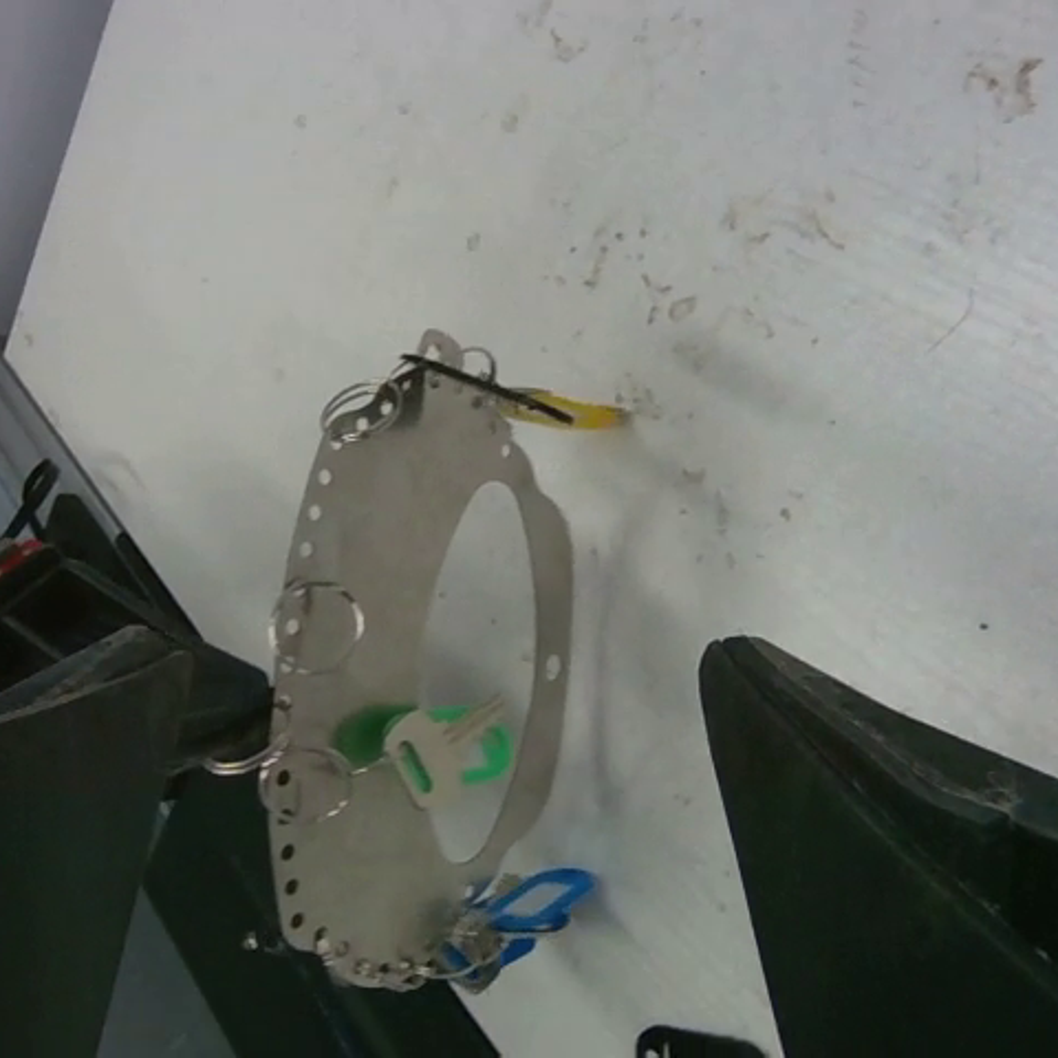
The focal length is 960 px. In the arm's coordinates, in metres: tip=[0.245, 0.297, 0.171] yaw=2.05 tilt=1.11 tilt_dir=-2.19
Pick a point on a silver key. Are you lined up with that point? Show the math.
Silver key: pixel (428, 743)
Spot straight below the gripper: (843, 613)
Gap right in the picture: about -0.077 m
Gap up in the picture: about -0.033 m
Picture right, in the arm's axes = (cos(yaw), sin(yaw)) = (cos(2.05), sin(2.05)) = (-0.461, 0.887)
Picture up, in the arm's axes = (-sin(yaw), cos(yaw)) = (-0.887, -0.461)
Move = gap right * picture right + gap up * picture up = -0.077 * (-0.461, 0.887) + (-0.033) * (-0.887, -0.461) = (0.065, -0.053) m
Target = tip + move = (0.245, 0.297) + (0.065, -0.053) = (0.310, 0.244) m
Distance to move = sqrt(0.065^2 + (-0.053)^2) = 0.084 m
Lined up (within 0.02 m)? 0.084 >= 0.02, so no
